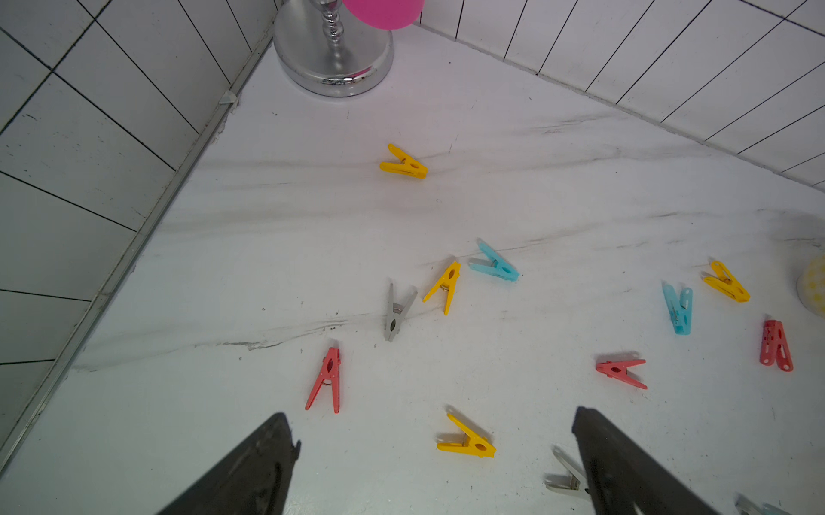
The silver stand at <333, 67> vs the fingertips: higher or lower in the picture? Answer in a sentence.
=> The silver stand at <333, 67> is higher in the picture.
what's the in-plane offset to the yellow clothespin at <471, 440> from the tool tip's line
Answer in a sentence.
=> Aiming the tool tip at the yellow clothespin at <471, 440> without moving forward requires 4.5 centimetres right and 18.6 centimetres down.
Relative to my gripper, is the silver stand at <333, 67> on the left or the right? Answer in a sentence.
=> From the hand's current position, the silver stand at <333, 67> is to the left.
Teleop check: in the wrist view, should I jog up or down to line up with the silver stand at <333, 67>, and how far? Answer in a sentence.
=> Viewed through the wrist-mounted camera, the silver stand at <333, 67> is displaced vertically from the gripper's boresight by 12.4 centimetres up.
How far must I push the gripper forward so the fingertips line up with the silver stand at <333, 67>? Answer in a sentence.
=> Along the tool axis, the silver stand at <333, 67> sits beyond the tool tip by 35.5 centimetres.
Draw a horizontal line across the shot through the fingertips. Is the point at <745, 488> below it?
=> Yes.
